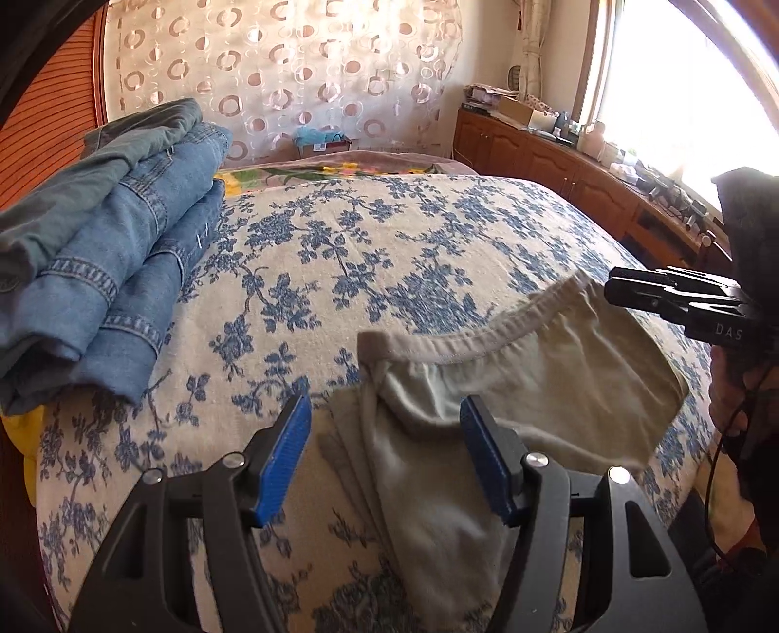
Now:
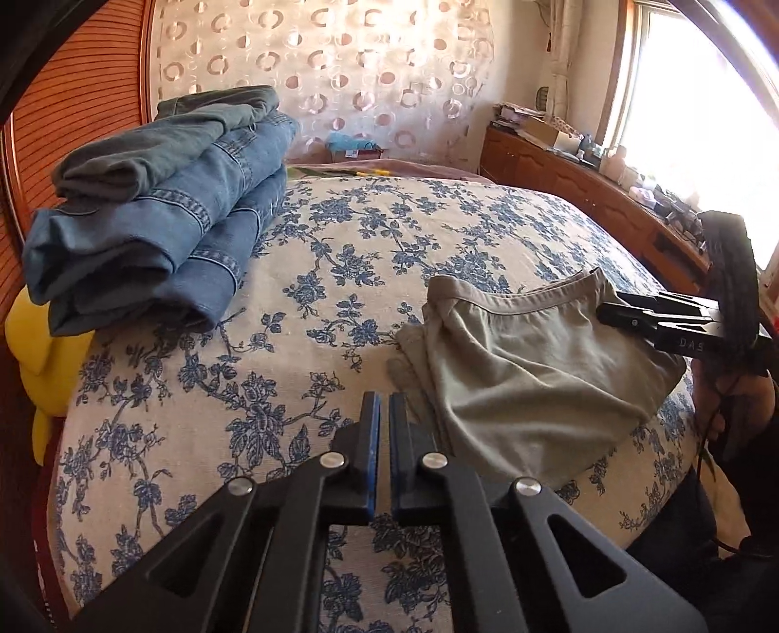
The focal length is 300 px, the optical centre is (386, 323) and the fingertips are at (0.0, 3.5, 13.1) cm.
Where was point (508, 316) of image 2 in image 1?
[468, 362]
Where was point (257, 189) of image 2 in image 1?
[181, 222]
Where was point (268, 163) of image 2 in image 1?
[190, 190]
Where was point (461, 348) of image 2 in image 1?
[402, 420]
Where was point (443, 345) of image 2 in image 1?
[381, 415]
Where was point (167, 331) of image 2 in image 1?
[103, 400]
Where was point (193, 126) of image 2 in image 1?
[92, 172]
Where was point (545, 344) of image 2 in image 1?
[516, 392]
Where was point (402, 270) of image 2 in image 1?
[343, 303]
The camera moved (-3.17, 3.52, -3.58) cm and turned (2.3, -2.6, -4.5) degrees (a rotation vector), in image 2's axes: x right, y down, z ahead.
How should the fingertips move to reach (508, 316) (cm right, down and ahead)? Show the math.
In image 1: (468, 362)
Lens distortion: small
With the camera's turn undone = (468, 362) rotated by (-2.3, 2.6, 4.5) degrees = (480, 382)
Disparity in y = 382 - 316 = 66 px
Pixels from centre = 382 - 323 = 59 px
Depth = (focal length × move down - pixels from centre × move ahead) / disparity = (300 × 3.52 - 59 × (-3.58)) / 66 = (1056 - (-211.22)) / 66 = 1267.22 / 66 = 19.2 cm
Right of the camera ≈ 8.2 cm
Down from the camera ≈ -0.5 cm
Offset = (right, down, depth) - fingertips = (8.2, -0.5, 19.2) - (0.0, 3.5, 13.1) = (8.2, -4.0, 6.1) cm
Between the fingers? no
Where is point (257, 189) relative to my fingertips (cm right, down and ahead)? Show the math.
In image 1: (181, 222)
Lens distortion: too large to triangulate
Depth ≈ 23.4 cm
Right of the camera ≈ -11.7 cm
Down from the camera ≈ -12.1 cm
Offset = (right, down, depth) - fingertips = (-11.7, -12.1, 23.4) - (0.0, 3.5, 13.1) = (-11.7, -15.6, 10.3) cm
Between the fingers? no
